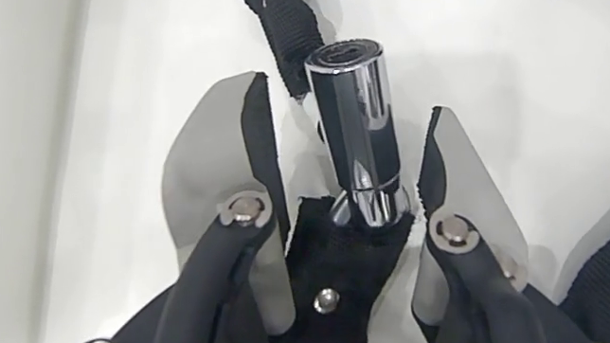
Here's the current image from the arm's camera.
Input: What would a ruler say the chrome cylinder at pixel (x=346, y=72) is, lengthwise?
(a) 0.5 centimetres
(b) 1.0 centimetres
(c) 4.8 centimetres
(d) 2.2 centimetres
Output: c
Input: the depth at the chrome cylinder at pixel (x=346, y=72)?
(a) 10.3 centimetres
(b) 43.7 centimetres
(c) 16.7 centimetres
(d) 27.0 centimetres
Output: a
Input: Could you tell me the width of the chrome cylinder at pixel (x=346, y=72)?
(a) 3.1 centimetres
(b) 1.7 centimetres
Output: b
